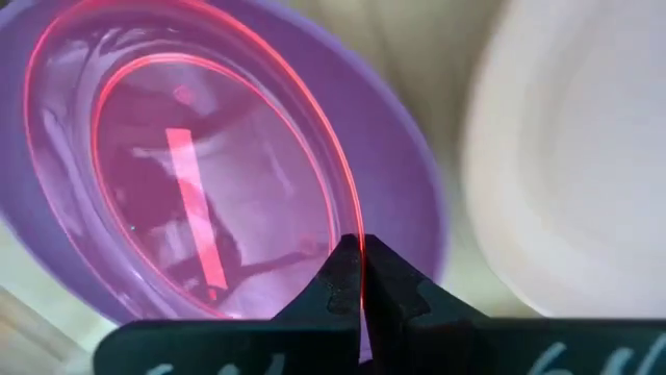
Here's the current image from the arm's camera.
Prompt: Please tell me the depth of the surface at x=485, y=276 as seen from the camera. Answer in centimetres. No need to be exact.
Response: 17 centimetres

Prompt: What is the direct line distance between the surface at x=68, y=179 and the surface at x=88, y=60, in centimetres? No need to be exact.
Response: 6 centimetres

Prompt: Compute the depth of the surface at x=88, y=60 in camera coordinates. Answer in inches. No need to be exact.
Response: 5 inches

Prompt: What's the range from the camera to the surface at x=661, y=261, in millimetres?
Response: 136 millimetres

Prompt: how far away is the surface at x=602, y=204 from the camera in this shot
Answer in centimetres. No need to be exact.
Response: 14 centimetres

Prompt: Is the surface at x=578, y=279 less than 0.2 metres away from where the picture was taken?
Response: yes

